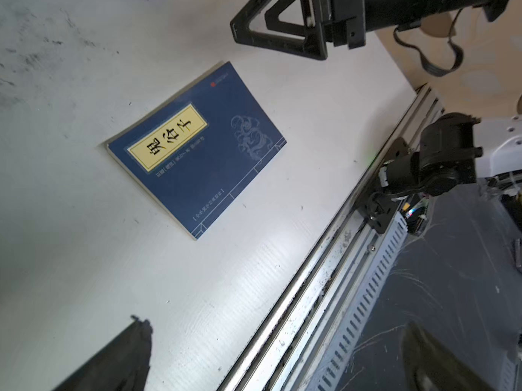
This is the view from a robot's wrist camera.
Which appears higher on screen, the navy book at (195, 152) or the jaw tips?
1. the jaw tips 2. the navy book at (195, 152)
2
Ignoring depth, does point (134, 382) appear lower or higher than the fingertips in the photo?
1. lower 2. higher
1
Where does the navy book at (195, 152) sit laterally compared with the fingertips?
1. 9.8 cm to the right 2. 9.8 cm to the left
2
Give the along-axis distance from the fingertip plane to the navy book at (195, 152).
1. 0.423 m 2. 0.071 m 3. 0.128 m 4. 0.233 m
4
